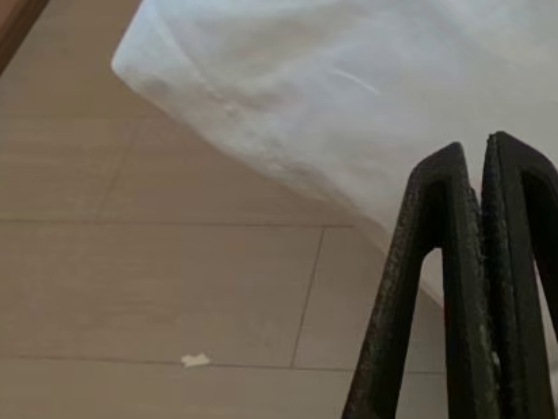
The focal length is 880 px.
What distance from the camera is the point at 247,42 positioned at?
0.438m

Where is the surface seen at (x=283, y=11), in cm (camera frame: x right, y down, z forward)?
(0.4, -9.3, 42.0)

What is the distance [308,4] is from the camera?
1.352ft

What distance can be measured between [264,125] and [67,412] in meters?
0.590

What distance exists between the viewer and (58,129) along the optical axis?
4.114 ft

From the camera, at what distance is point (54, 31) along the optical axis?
55.52 inches

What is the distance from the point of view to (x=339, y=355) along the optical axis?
91.0 centimetres

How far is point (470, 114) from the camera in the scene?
1.247ft

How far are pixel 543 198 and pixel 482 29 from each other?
0.254 metres

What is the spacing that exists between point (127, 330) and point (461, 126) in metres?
0.683

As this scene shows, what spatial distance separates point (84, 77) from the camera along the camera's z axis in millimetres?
1320

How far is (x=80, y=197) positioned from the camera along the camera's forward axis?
115.9 cm

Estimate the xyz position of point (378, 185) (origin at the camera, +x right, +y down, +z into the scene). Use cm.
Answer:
(5.0, -1.2, 43.1)

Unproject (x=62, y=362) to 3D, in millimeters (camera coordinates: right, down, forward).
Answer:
(-228, 165, 994)

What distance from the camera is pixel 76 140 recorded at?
4.044 ft
